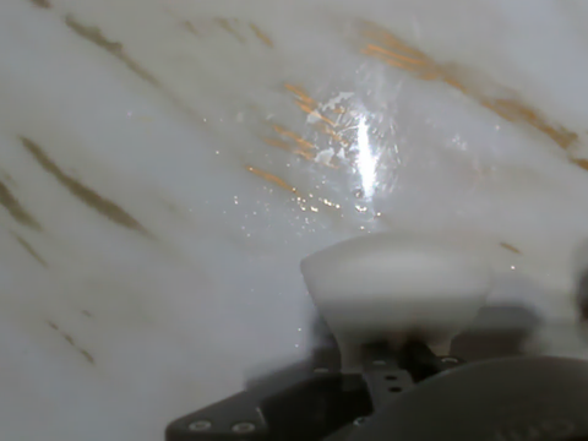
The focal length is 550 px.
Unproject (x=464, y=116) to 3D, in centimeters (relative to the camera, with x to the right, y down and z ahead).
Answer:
(7.3, -4.4, 23.8)

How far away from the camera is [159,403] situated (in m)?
0.247

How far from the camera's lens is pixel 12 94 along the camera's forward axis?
0.257 metres

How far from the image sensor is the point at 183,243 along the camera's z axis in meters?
0.248

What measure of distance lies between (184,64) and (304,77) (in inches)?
2.14

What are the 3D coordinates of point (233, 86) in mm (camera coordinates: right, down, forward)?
(-27, -60, 247)

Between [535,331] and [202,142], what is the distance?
0.542 ft

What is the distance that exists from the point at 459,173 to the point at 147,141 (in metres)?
0.139

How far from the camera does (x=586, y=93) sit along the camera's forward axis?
0.765 feet

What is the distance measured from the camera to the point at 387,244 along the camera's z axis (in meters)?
0.230

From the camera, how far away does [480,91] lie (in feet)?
0.778

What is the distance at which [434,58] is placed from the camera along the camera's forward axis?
0.239 meters

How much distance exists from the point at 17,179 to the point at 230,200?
9.9 centimetres

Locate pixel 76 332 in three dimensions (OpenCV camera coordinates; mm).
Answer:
(-98, 50, 252)

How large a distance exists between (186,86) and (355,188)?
0.088m

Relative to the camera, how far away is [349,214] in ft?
0.792

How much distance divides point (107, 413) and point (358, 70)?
18.8cm

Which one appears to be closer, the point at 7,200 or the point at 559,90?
the point at 559,90

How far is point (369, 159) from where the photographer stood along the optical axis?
0.791 ft
